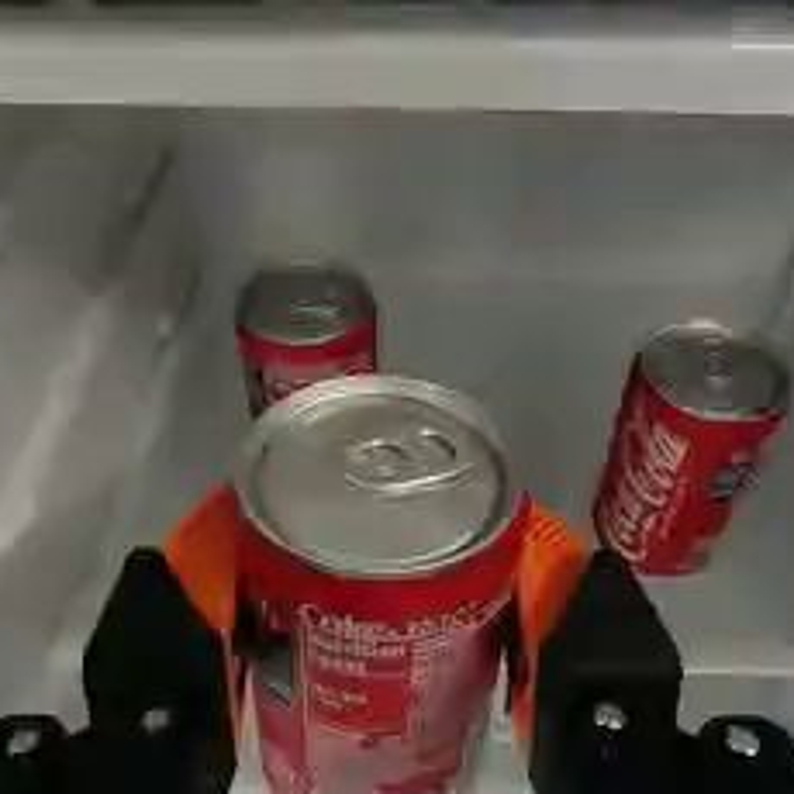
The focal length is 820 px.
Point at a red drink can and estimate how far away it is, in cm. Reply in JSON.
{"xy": [302, 315], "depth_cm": 33.2}
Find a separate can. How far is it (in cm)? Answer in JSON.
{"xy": [702, 412], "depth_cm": 29.0}
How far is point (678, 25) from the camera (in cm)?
16.7
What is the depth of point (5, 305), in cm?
28.4
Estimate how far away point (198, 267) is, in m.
0.499
